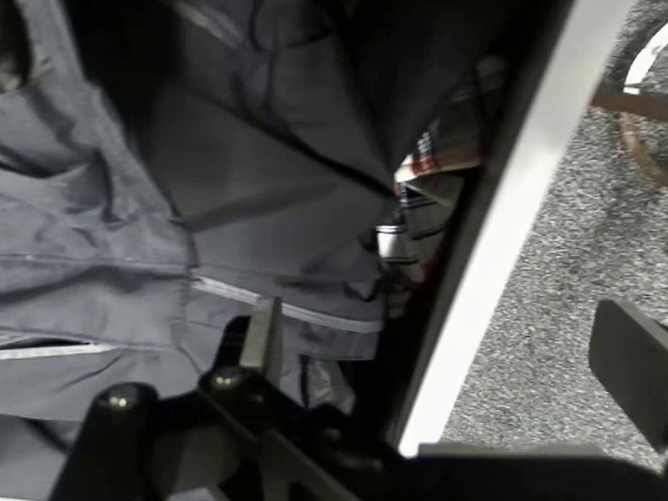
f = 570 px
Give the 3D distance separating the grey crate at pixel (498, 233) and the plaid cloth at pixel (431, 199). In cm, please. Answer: 15.1 cm
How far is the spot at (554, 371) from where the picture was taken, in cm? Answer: 109.3 cm
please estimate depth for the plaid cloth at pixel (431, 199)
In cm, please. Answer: 35.3 cm
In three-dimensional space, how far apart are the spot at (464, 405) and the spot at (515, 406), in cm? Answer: 10.2 cm
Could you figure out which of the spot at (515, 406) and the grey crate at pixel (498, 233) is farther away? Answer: the spot at (515, 406)
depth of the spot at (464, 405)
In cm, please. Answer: 119.6 cm
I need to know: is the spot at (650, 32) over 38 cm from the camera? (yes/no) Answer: yes
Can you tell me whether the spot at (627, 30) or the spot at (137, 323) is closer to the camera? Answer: the spot at (137, 323)
